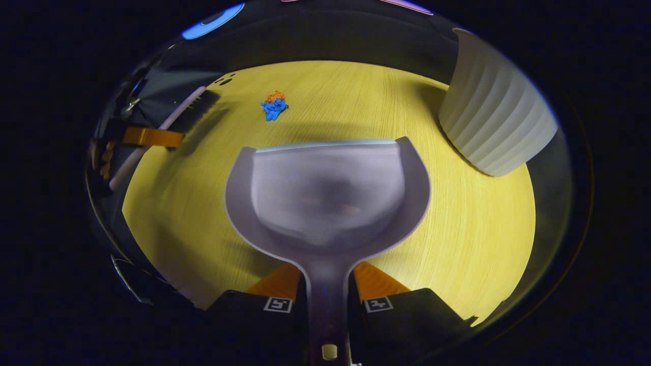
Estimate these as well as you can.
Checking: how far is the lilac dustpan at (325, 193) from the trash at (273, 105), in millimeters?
180 millimeters
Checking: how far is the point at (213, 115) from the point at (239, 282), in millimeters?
363 millimeters
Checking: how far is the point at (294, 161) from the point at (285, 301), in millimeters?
154 millimeters
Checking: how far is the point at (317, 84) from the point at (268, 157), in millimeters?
216 millimeters
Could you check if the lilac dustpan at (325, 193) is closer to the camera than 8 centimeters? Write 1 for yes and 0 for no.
0
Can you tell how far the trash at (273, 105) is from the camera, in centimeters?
21.8 centimeters
